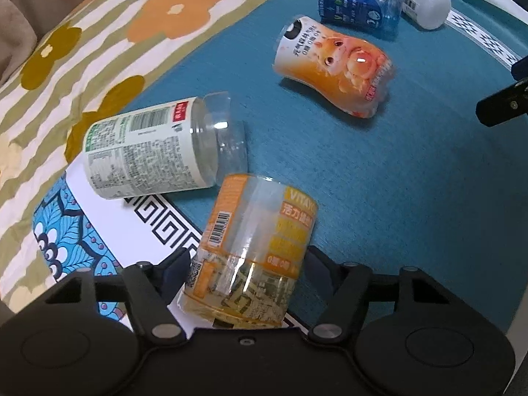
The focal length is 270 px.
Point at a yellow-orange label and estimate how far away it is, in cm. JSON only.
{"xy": [252, 252], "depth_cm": 12.2}
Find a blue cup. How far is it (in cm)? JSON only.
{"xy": [359, 3], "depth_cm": 20.5}
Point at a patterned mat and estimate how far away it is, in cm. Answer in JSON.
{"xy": [69, 226], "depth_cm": 21.0}
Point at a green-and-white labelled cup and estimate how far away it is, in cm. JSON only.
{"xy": [153, 149], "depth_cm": 15.3}
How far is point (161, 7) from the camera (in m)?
0.612
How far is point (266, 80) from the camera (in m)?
0.234
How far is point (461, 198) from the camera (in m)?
0.169
